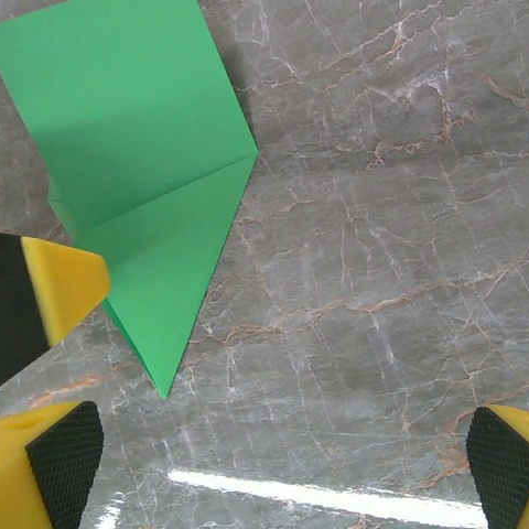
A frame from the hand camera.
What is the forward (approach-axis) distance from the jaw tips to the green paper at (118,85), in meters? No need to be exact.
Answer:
0.15
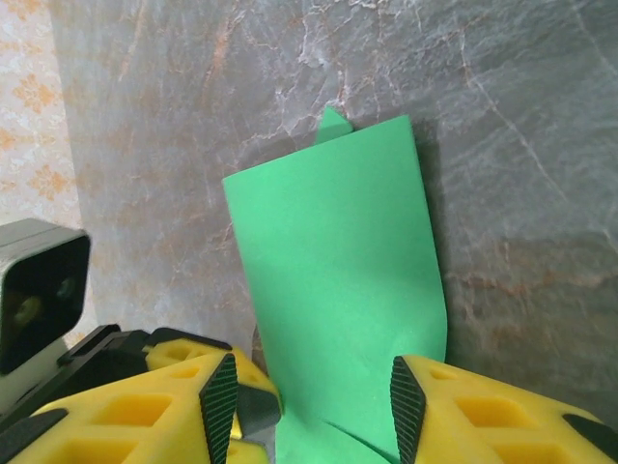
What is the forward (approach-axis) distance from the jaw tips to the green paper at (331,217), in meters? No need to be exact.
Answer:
0.04
